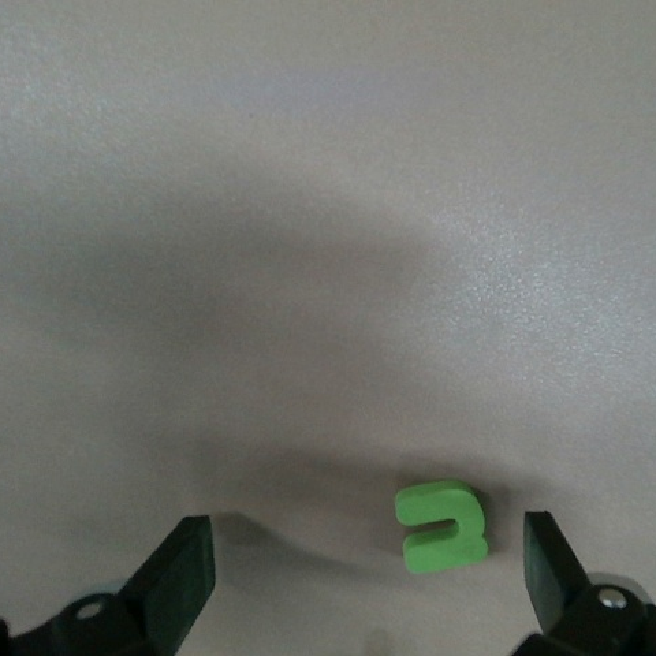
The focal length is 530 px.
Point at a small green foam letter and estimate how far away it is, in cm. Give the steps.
Position in the image: (436, 550)
Edges: (435, 483), (449, 568)
Apparent size = √((449 - 435)² + (568 - 483)²) = 86 px
Physical size ≈ 2.5 cm
Depth = focal length · physical size / apparent size = 530 · 2.5 / 86 = 15.4 cm
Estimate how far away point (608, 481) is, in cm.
15.7
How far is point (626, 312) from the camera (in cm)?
15.2
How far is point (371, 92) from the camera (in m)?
0.142
